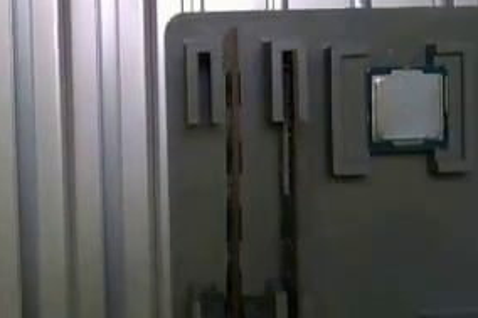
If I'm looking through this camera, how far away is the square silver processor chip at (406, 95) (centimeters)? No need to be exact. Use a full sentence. Along the camera's viewing axis, the square silver processor chip at (406, 95) is 29 cm out.
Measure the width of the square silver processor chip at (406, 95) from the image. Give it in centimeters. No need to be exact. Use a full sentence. From the image, the width of the square silver processor chip at (406, 95) is estimated at 3 cm.
